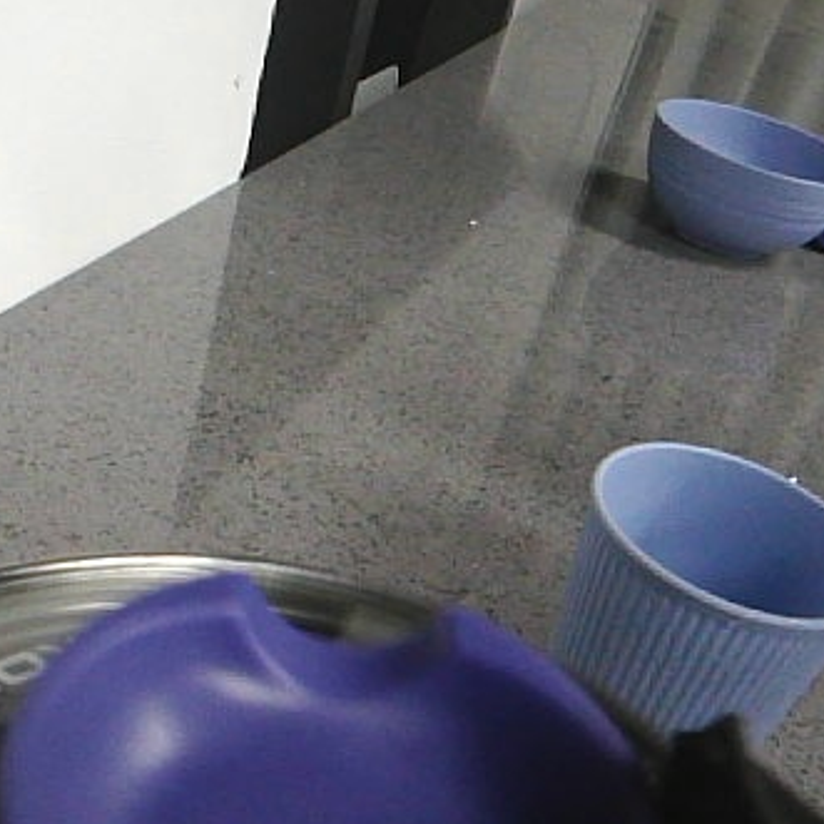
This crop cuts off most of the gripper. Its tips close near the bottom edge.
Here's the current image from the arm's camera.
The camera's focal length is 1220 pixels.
[request] What left-right shift would put the TCP in line with the pale blue ribbed cup located at (713, 638)?
[reply] Seen from the wrist camera, the pale blue ribbed cup located at (713, 638) is offset from the fingertips by 10.1 centimeters right.
[request] Question for the scene: gripper goes 10 centimeters ahead in its facing direction — is the pale blue ribbed cup located at (713, 638) still beyond it? (yes/no)
[reply] yes
